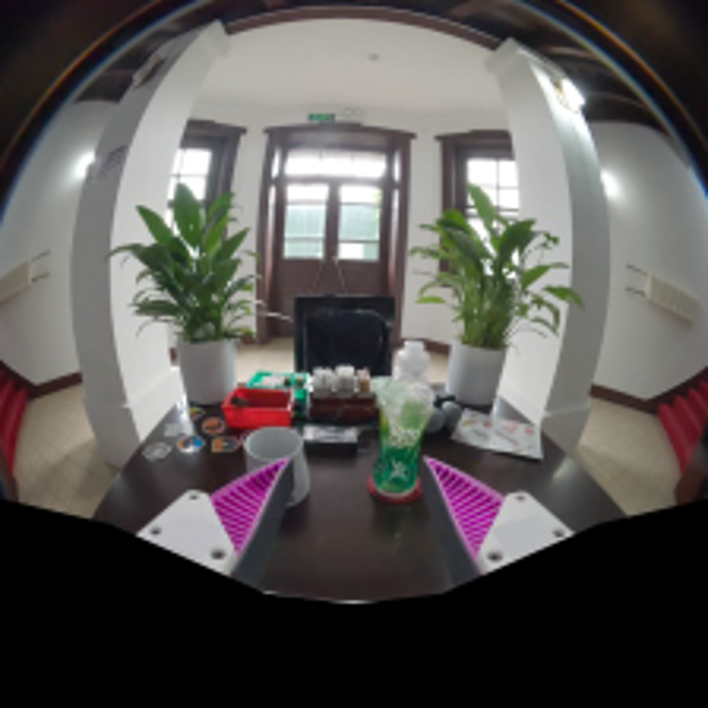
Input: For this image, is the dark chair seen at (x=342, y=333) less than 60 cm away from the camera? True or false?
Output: False.
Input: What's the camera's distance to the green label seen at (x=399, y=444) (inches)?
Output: 13.2 in.
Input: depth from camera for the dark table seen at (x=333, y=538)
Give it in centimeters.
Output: 29.6 cm.
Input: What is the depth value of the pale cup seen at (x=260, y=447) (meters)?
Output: 0.375 m.
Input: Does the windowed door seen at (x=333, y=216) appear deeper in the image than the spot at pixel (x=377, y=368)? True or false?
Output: True.
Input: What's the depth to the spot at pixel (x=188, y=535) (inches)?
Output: 2.4 in.
